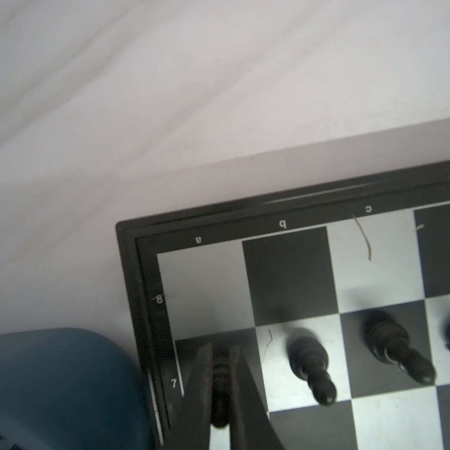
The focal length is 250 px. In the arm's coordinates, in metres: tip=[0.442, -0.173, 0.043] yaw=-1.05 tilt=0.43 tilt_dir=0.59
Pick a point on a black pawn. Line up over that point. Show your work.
Black pawn: pixel (220, 389)
Spot straight below the gripper: (220, 344)
Error right in the picture: about 0.000 m
Error up in the picture: about 0.001 m
Picture right, in the arm's axes = (cos(yaw), sin(yaw)) = (cos(-1.05), sin(-1.05)) = (0.498, -0.867)
Picture up, in the arm's axes = (-sin(yaw), cos(yaw)) = (0.867, 0.498)
Move = error right * picture right + error up * picture up = 0.000 * (0.498, -0.867) + 0.001 * (0.867, 0.498) = (0.001, 0.000) m
New position = tip + move = (0.442, -0.173) + (0.001, 0.000) = (0.443, -0.173) m
Distance to move = sqrt(0.001^2 + 0.000^2) = 0.001 m
Lined up already (within 0.02 m)? 0.001 < 0.02, so yes
